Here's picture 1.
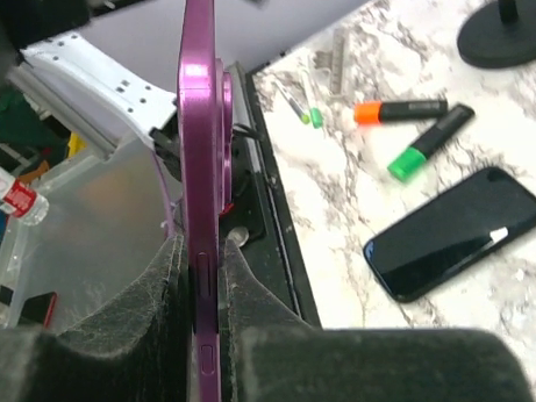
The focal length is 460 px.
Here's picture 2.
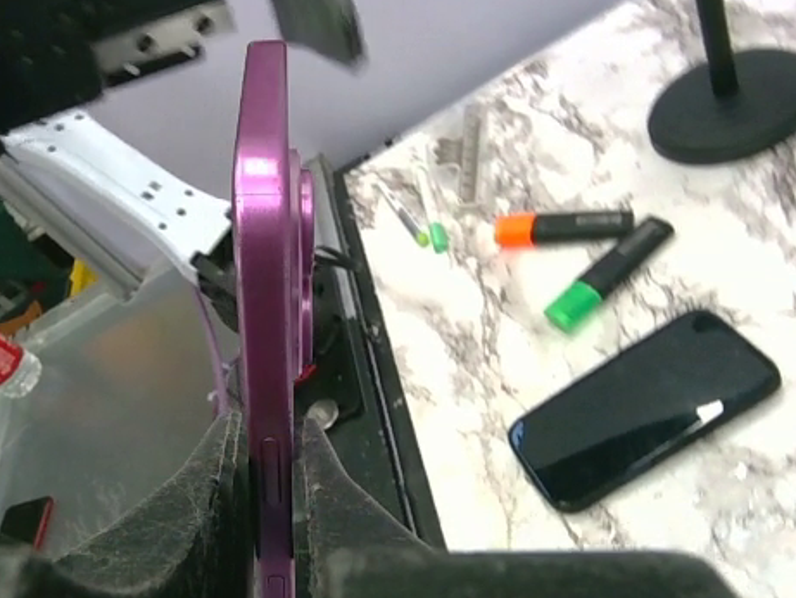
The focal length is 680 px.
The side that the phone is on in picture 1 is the right.
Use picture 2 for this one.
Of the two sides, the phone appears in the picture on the right.
